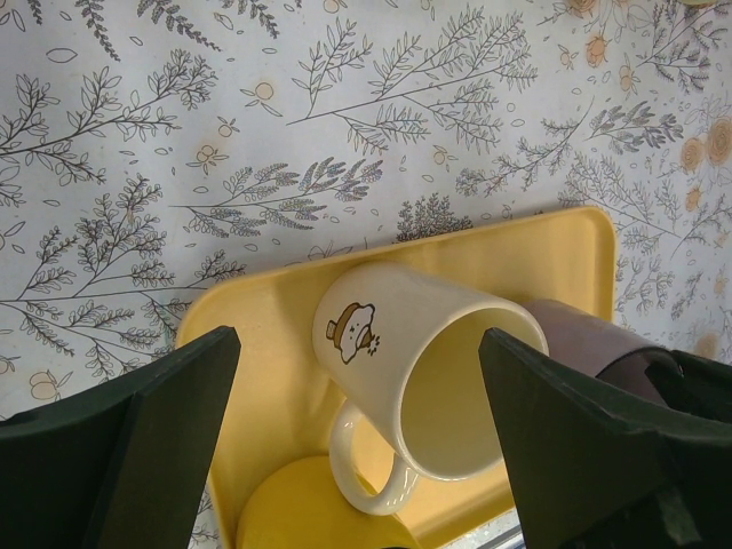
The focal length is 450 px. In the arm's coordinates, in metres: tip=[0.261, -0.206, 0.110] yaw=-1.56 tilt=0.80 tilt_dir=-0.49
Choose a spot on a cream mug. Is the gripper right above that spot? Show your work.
Cream mug: at (397, 331)
Where the gripper would land: (278, 283)
Gap right in the picture ≈ 0.027 m
Gap up in the picture ≈ -0.007 m
Picture right, in the arm's axes = (cos(yaw), sin(yaw)) = (cos(-1.56), sin(-1.56)) = (0.011, -1.000)
Picture up, in the arm's axes = (-sin(yaw), cos(yaw)) = (1.000, 0.011)
Move = gap right × picture right + gap up × picture up = 0.027 × (0.011, -1.000) + (-0.007) × (1.000, 0.011) = (-0.007, -0.027) m
Goal = tip + move = (0.261, -0.206) + (-0.007, -0.027) = (0.254, -0.233) m
Length of the move = √((-0.007)² + (-0.027)²) = 0.028 m
Lined up (within 0.02 m)? 0.028 ≥ 0.02, so no
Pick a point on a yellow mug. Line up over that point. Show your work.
Yellow mug: at (299, 509)
Where the gripper would land: (278, 283)
Gap right in the picture ≈ -0.006 m (measured in the arm's xy plane; from this camera angle, the point appears right of the landing spot)
Gap up in the picture ≈ -0.104 m
Picture right, in the arm's axes = (cos(yaw), sin(yaw)) = (cos(-1.56), sin(-1.56)) = (0.011, -1.000)
Picture up, in the arm's axes = (-sin(yaw), cos(yaw)) = (1.000, 0.011)
Move = gap right × picture right + gap up × picture up = -0.006 × (0.011, -1.000) + (-0.104) × (1.000, 0.011) = (-0.104, 0.005) m
Goal = tip + move = (0.261, -0.206) + (-0.104, 0.005) = (0.157, -0.201) m
Length of the move = √((-0.104)² + 0.005²) = 0.104 m
Lined up already (within 0.02 m)? 0.104 ≥ 0.02, so no
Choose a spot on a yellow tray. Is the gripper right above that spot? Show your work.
Yellow tray: at (557, 256)
Where the gripper would land: (278, 283)
Gap right in the picture ≈ 0.204 m
Gap up in the picture ≈ 0.003 m
Picture right, in the arm's axes = (cos(yaw), sin(yaw)) = (cos(-1.56), sin(-1.56)) = (0.011, -1.000)
Picture up, in the arm's axes = (-sin(yaw), cos(yaw)) = (1.000, 0.011)
Move = gap right × picture right + gap up × picture up = 0.204 × (0.011, -1.000) + 0.003 × (1.000, 0.011) = (0.005, -0.204) m
Goal = tip + move = (0.261, -0.206) + (0.005, -0.204) = (0.266, -0.410) m
Length of the move = √(0.005² + (-0.204)²) = 0.204 m
Lined up (within 0.02 m)? 0.204 ≥ 0.02, so no
